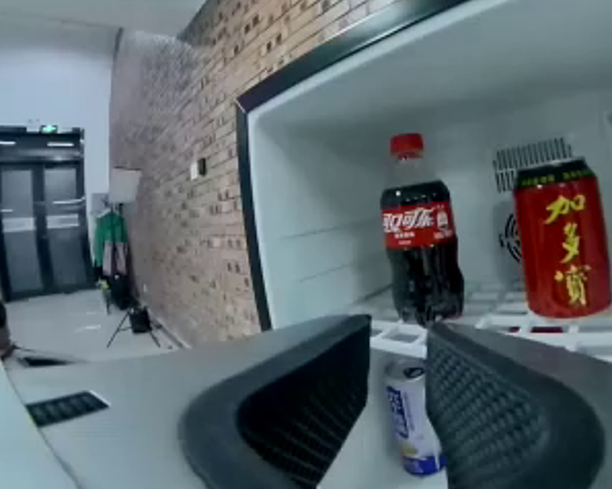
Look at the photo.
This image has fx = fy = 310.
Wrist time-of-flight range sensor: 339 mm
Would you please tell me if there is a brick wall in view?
Yes, there is.
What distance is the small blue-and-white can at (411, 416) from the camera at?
The z-distance from the camera to the small blue-and-white can at (411, 416) is 29.7cm.
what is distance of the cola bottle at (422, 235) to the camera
Judging by eye, the cola bottle at (422, 235) is 22.6cm from the camera.
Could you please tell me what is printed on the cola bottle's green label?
The cola bottle's label is actually red, with white Chinese lettering on it.
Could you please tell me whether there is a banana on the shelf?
No, there isn't.
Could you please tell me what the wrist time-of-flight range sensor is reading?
It reads 339 mm.
